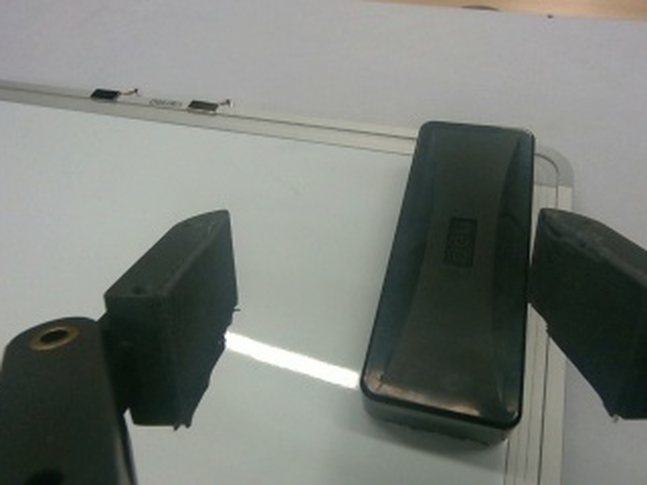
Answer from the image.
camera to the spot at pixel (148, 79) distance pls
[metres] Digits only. 0.31
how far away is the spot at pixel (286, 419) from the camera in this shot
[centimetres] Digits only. 17
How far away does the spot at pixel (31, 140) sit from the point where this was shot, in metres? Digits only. 0.28
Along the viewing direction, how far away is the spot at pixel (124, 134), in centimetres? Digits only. 26
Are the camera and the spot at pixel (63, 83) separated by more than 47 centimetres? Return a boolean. False
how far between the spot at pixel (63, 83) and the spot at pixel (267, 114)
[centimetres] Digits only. 17
